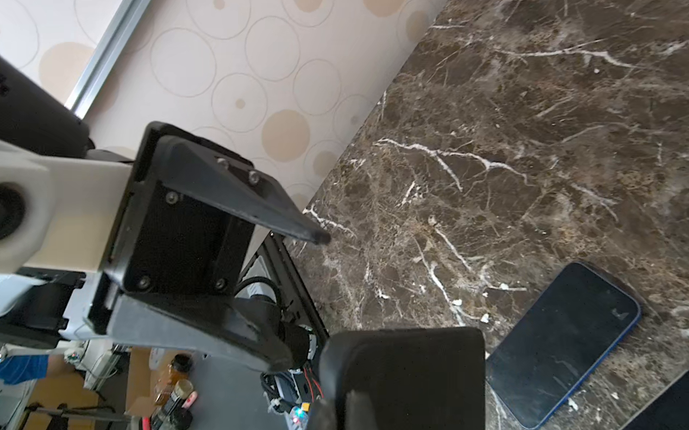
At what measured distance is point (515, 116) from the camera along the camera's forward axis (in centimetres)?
48.6

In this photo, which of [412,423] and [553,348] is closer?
[412,423]

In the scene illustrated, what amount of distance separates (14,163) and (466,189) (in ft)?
1.532

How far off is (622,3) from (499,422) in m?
0.477

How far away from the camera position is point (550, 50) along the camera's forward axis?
0.487 meters

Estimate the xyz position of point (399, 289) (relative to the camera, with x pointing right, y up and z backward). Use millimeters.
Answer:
(77, -96, -511)

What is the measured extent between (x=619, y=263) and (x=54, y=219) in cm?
42.7

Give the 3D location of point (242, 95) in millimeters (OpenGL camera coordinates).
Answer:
(-192, 212, -685)

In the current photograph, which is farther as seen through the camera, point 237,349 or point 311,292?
point 311,292

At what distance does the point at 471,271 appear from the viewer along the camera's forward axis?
44.4cm

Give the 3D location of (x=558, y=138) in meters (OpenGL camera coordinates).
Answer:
(0.254, 0.086, -0.432)

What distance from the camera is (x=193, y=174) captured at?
6.28 inches

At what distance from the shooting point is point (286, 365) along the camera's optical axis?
15.2 cm

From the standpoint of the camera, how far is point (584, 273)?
353 millimetres

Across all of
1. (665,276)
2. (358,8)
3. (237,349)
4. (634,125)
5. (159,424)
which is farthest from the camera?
(159,424)

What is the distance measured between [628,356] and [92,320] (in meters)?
0.394

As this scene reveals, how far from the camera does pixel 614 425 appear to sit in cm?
30.5

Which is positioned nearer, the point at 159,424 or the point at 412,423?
the point at 412,423

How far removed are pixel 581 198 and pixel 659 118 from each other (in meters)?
0.101

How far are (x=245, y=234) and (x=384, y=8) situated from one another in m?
0.660

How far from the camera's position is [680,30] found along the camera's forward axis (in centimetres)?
38.4

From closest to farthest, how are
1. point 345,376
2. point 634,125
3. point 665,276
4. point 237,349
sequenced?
1. point 345,376
2. point 237,349
3. point 665,276
4. point 634,125

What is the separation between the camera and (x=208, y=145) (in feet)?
0.658
